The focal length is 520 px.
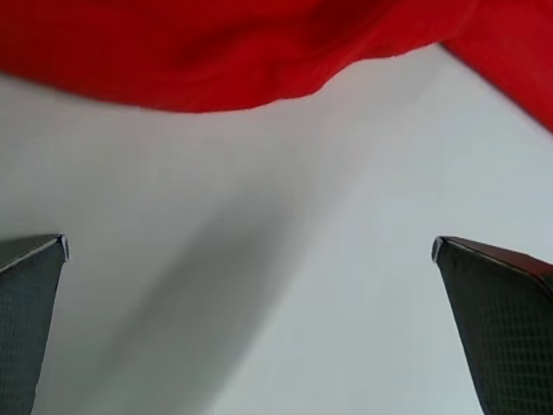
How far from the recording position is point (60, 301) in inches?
3.78

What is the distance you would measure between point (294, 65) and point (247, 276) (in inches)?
2.17

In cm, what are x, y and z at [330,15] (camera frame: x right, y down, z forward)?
(1.4, -5.3, 14.4)

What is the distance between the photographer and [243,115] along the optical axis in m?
0.130

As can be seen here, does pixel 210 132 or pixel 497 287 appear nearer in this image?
pixel 497 287

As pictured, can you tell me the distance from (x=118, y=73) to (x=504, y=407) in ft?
0.298

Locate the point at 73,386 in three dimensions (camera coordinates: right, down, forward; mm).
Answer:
(-38, 34, 95)

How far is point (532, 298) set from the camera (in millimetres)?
75

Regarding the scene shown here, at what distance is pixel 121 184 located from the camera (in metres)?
0.107

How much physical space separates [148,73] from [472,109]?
145 mm

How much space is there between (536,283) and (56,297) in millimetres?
80

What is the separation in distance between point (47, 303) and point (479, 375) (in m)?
0.074

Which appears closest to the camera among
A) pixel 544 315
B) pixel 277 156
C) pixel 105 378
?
pixel 544 315

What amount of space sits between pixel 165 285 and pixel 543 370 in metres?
0.071

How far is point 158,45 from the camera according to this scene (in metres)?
0.111

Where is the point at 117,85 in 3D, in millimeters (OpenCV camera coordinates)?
(-33, -25, 105)

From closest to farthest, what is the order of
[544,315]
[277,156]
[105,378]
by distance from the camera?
1. [544,315]
2. [105,378]
3. [277,156]

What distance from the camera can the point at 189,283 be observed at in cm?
11.5

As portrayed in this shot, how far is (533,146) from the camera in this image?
236 mm

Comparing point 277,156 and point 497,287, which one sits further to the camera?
point 277,156

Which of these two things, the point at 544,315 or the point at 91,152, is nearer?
the point at 544,315

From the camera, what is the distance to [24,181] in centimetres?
9.4

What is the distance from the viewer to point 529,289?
7.6 centimetres
